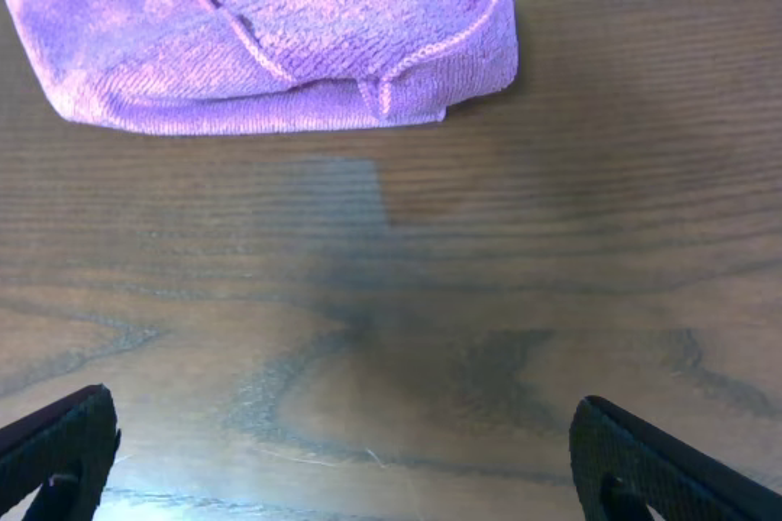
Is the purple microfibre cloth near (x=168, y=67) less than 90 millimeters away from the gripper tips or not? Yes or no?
No
